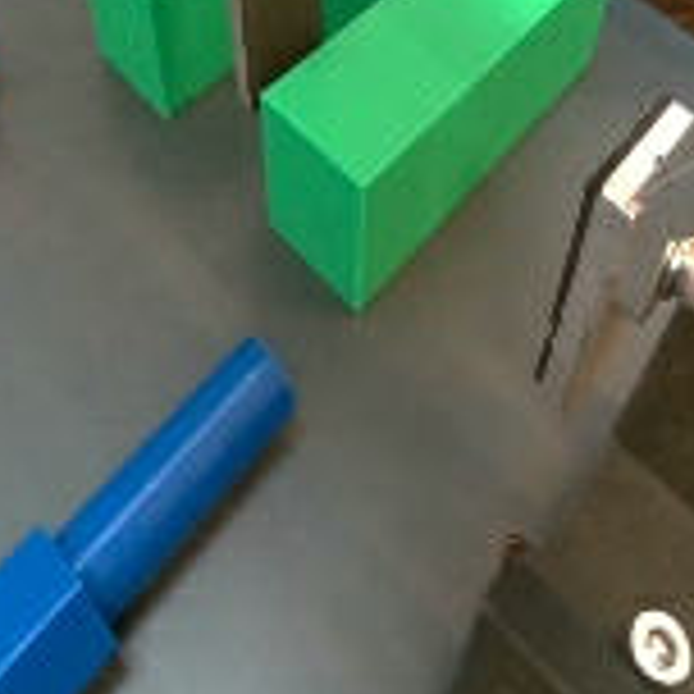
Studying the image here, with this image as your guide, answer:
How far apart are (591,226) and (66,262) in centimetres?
11.8

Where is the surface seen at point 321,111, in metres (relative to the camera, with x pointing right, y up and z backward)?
(-0.005, 0.037, -0.149)

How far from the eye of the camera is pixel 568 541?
13.2 centimetres

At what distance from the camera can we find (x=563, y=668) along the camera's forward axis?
0.080 meters

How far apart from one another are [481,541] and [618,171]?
0.060 metres

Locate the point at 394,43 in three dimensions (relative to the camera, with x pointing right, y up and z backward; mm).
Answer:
(11, 51, -160)

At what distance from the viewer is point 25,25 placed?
0.677 feet

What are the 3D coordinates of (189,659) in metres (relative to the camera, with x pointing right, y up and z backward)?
(-0.028, -0.042, -0.127)

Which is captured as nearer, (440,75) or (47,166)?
(440,75)

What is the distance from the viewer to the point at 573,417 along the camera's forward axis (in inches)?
5.99

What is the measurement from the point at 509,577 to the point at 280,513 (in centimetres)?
6.4

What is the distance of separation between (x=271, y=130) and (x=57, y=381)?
0.061 m

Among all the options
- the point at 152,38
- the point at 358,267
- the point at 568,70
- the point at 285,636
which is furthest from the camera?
the point at 568,70

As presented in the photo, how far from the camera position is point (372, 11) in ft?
0.543

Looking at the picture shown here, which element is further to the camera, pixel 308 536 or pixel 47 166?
pixel 47 166

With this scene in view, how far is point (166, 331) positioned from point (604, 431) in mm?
97

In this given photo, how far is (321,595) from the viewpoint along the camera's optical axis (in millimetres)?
133

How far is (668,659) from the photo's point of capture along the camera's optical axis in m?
0.118

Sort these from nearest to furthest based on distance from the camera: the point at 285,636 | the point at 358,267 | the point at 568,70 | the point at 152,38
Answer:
the point at 285,636 → the point at 358,267 → the point at 152,38 → the point at 568,70

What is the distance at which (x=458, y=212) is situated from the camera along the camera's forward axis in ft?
0.586

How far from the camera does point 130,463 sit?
126mm

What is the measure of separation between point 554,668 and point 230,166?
132 millimetres

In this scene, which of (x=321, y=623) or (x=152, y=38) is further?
(x=152, y=38)
